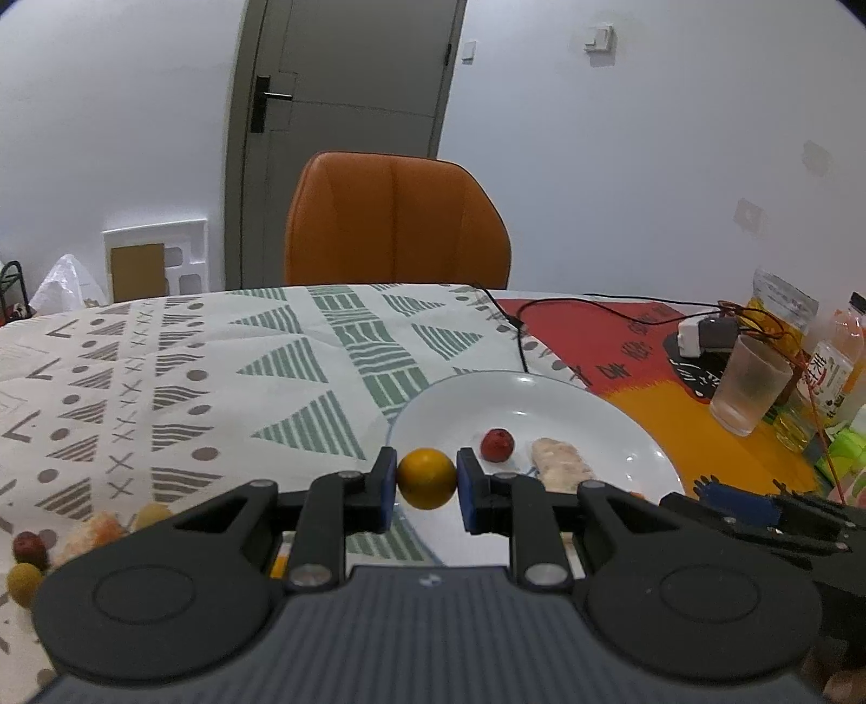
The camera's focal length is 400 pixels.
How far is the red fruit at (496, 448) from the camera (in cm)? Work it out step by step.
Actual size ≈ 2.4 cm
Edges: (493, 461), (501, 428)
Size in the image = sqrt((501 - 493)^2 + (461 - 428)^2) = 34 px
Depth = focal length * actual size / size in the image = 400 * 2.4 / 34 = 28.2 cm
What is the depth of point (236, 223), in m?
1.409
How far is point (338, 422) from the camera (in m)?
0.289
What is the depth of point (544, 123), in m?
1.031
